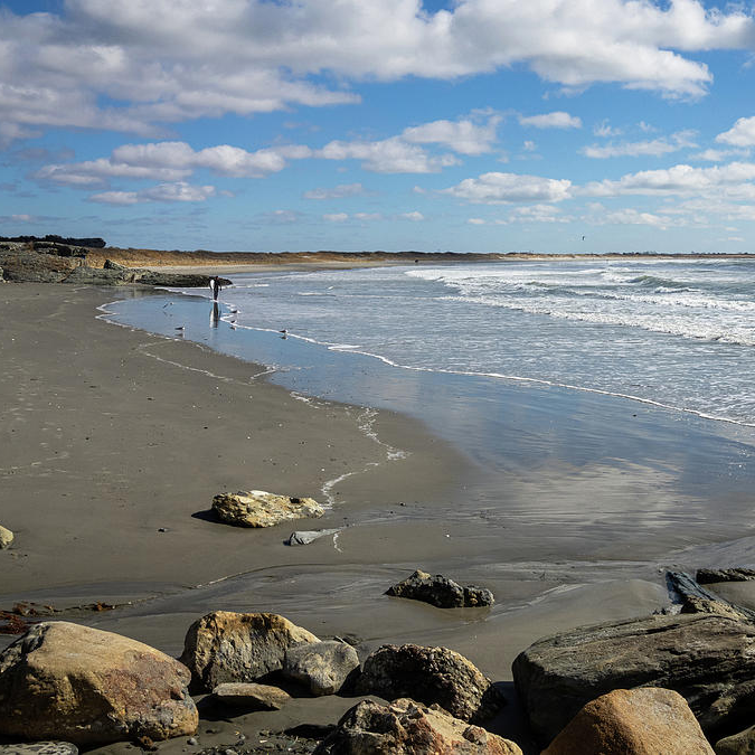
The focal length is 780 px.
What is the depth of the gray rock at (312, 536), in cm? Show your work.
Endpoints: (288, 538), (337, 533)
True size ~ 35.5 cm
Apparent size = sqrt((337 - 288)**2 + (538 - 533)**2) = 49 px
Depth = focal length * true size / apparent size = 780 * 35.5 / 49 = 565.1 cm
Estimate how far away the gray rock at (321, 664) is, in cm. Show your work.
Endpoints: (283, 664), (360, 664)
True size ~ 34.8 cm
Apparent size = 360 - 283 = 77 px
Depth = focal length * true size / apparent size = 780 * 34.8 / 77 = 352.5 cm
